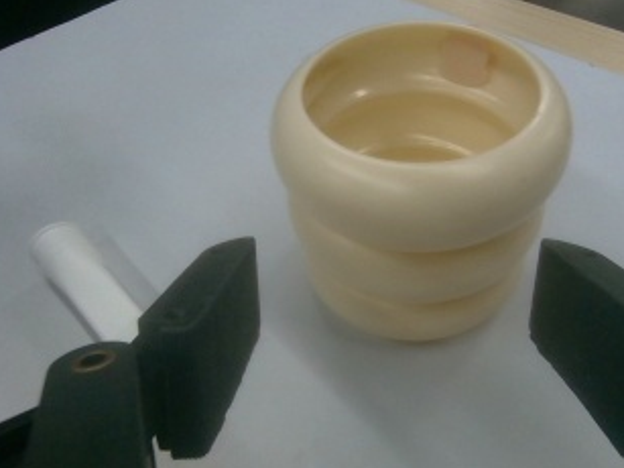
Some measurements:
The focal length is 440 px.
Input: Estimate the distance between the camera and the cup at 421,176. I need it in centimeters. Just the number.
Output: 12.2
Input: Estimate the distance between the camera and point 476,273. I need it in centimeters. Just the number.
Output: 15.1
Input: Estimate the distance between the camera and point 454,324. I need it in centimeters. Just the number.
Output: 17.9
Input: Estimate the distance between the camera and point 312,235. I need it in centimeters. Just the number.
Output: 16.8
Input: Estimate the distance between the camera and point 604,45. I need it in centimeters. Just the number.
Output: 34.9
Input: Estimate the distance between the camera and point 547,367. I need it in centimeters. Just the number.
Output: 17.8
